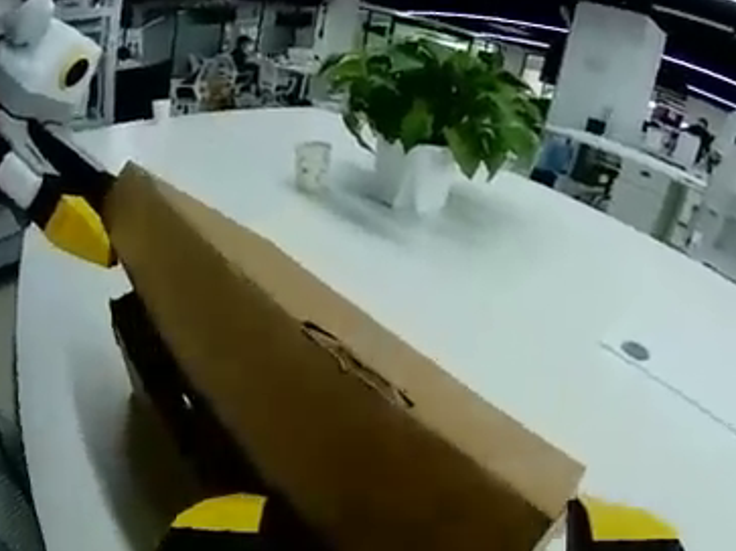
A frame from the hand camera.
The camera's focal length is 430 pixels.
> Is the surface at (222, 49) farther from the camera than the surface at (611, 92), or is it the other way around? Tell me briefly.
The farther one is the surface at (222, 49).
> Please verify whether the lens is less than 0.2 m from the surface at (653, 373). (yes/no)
No
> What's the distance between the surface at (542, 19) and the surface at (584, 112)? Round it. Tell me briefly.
Around 1.6 m.
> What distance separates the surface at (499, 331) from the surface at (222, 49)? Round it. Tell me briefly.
Just about 6.6 m.
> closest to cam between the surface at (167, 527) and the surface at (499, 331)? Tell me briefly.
Pretty sure it's the surface at (167, 527).
